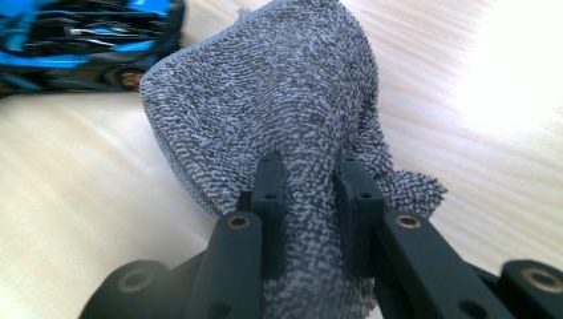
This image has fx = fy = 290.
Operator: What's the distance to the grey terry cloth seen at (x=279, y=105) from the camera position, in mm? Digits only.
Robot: 101
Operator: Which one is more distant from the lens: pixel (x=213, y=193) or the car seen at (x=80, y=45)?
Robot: car seen at (x=80, y=45)
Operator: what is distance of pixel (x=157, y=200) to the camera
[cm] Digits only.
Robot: 15.8
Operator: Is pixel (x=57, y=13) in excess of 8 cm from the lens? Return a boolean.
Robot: true
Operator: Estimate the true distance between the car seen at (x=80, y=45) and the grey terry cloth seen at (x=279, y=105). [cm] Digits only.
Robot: 14.4
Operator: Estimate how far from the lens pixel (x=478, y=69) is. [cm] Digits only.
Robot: 20.2
